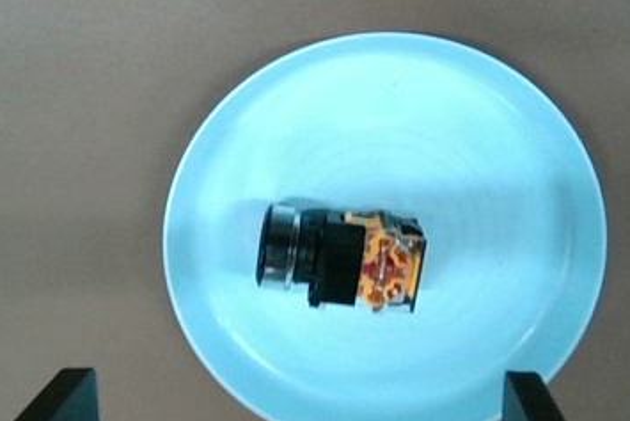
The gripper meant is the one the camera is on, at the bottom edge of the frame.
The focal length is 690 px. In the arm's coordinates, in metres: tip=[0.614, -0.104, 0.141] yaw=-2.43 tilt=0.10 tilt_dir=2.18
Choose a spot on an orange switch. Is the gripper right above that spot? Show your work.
Orange switch: at (348, 260)
Spot straight below the gripper: (319, 251)
Offset right in the picture ~ 0.011 m
Offset up in the picture ~ -0.004 m
Picture right, in the arm's axes = (cos(yaw), sin(yaw)) = (cos(-2.43), sin(-2.43)) = (-0.757, -0.653)
Picture up, in the arm's axes = (-sin(yaw), cos(yaw)) = (0.653, -0.757)
Move = offset right * picture right + offset up * picture up = 0.011 * (-0.757, -0.653) + (-0.004) * (0.653, -0.757) = (-0.011, -0.004) m
Goal = tip + move = (0.614, -0.104) + (-0.011, -0.004) = (0.603, -0.108) m
Length of the move = sqrt((-0.011)**2 + (-0.004)**2) = 0.012 m
Lined up (within 0.02 m)? 0.012 < 0.02, so yes
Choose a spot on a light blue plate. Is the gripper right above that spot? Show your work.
Light blue plate: at (517, 174)
Spot straight below the gripper: (319, 251)
Offset right in the picture ~ 0.084 m
Offset up in the picture ~ 0.024 m
Picture right, in the arm's axes = (cos(yaw), sin(yaw)) = (cos(-2.43), sin(-2.43)) = (-0.757, -0.653)
Picture up, in the arm's axes = (-sin(yaw), cos(yaw)) = (0.653, -0.757)
Move = offset right * picture right + offset up * picture up = 0.084 * (-0.757, -0.653) + 0.024 * (0.653, -0.757) = (-0.048, -0.073) m
Goal = tip + move = (0.614, -0.104) + (-0.048, -0.073) = (0.566, -0.177) m
Length of the move = sqrt((-0.048)**2 + (-0.073)**2) = 0.087 m
Lined up (within 0.02 m)? 0.087 >= 0.02, so no
